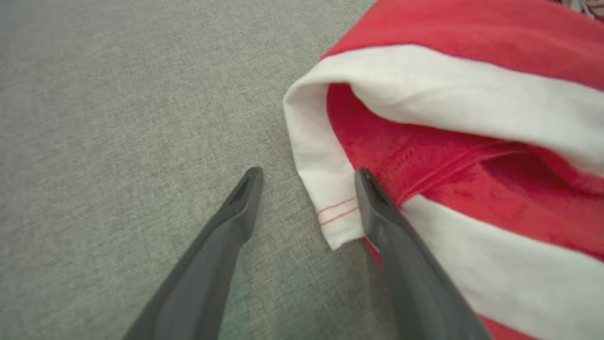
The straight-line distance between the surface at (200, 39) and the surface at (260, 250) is thirteen centimetres.
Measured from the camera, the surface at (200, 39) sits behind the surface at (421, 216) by six centimetres.
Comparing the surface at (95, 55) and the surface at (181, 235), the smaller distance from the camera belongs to the surface at (181, 235).
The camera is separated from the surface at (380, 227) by eight centimetres.
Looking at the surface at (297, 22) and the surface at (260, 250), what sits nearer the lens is the surface at (260, 250).
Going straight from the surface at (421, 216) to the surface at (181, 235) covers nine centimetres.
